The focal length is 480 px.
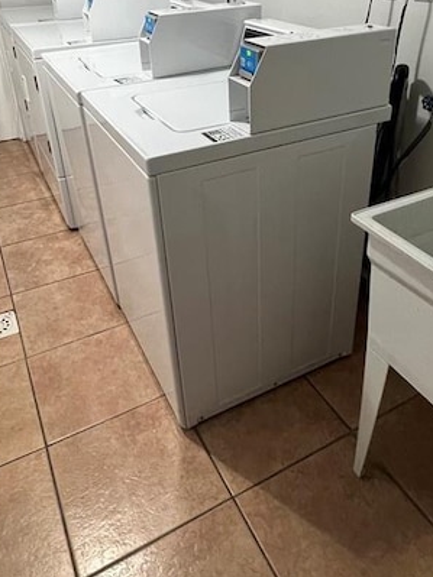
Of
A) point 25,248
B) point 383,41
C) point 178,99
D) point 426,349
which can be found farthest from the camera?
point 25,248

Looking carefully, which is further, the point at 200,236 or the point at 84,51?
the point at 84,51

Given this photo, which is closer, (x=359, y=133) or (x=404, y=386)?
(x=359, y=133)

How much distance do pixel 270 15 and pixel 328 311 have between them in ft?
4.34

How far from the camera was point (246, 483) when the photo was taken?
1.46 metres

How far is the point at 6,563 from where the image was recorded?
4.41 ft

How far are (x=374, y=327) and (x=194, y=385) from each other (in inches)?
24.1

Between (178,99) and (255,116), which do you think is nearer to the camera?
(255,116)

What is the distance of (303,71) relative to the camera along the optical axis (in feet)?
3.58

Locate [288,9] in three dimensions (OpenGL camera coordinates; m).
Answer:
(0.30, 1.17, -1.82)

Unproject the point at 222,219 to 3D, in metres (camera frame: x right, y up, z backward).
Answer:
(0.02, 0.19, -1.21)

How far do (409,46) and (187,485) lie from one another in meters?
1.50

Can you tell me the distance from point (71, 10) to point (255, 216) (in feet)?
6.82

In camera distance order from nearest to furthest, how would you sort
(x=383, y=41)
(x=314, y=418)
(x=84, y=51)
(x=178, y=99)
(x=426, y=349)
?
(x=426, y=349) < (x=383, y=41) < (x=178, y=99) < (x=314, y=418) < (x=84, y=51)

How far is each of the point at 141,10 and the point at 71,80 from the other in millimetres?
813

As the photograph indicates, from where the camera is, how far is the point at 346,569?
4.20ft

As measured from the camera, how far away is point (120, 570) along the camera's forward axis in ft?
4.31

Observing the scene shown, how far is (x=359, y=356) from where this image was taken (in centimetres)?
181

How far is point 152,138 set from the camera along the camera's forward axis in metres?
1.12

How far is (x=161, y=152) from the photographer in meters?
1.05

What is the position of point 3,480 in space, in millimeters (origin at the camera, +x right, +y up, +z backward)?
(-608, -530, -1512)

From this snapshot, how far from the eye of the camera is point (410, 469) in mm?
1464

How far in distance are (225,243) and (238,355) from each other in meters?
0.41
